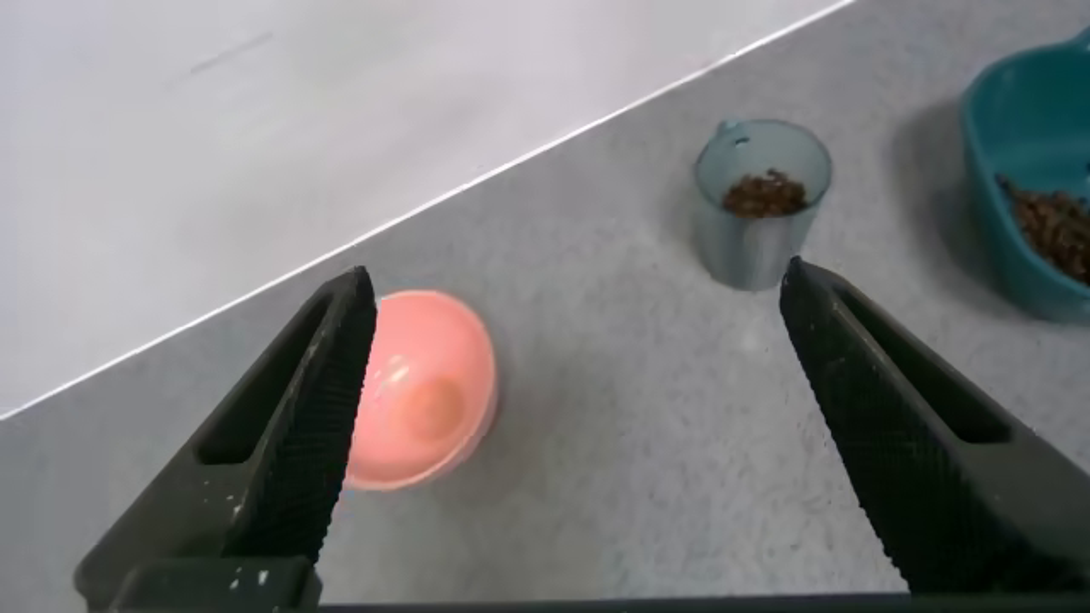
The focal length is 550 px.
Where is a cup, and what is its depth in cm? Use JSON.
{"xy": [760, 222], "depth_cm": 33.9}
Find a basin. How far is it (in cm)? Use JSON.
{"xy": [1022, 194], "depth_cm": 40.6}
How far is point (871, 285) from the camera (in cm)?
41.4
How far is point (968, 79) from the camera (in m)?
0.475
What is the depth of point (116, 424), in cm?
54.3
